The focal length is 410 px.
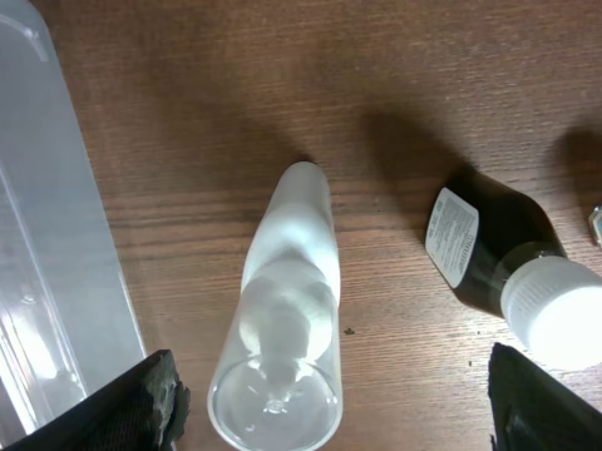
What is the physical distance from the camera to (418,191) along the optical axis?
214 millimetres

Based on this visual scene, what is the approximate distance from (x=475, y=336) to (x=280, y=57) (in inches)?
7.60

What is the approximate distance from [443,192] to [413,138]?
31 mm

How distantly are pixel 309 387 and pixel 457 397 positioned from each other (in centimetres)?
21.2

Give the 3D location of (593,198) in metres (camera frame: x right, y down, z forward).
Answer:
(0.159, -0.015, 0.212)

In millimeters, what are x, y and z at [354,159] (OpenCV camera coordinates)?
(28, -34, 210)

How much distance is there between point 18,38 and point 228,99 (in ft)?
0.34

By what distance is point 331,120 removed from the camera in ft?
0.67

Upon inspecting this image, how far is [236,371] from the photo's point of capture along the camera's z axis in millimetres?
84

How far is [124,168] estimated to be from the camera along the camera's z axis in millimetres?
215

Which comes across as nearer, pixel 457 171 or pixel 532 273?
pixel 532 273

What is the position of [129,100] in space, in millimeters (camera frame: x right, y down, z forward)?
(-85, -62, 204)

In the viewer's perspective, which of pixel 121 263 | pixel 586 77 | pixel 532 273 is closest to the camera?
pixel 532 273

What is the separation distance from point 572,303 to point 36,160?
0.24 meters

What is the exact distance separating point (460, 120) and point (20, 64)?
0.22 m

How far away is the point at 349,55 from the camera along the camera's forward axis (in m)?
0.19

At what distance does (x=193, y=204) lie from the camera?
0.22 metres

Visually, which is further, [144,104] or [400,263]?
[400,263]

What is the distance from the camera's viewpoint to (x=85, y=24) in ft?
0.64

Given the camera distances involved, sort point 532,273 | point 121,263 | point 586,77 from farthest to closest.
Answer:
point 121,263
point 586,77
point 532,273

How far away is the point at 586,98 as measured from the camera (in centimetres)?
19.6

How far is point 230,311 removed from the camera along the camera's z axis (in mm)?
239
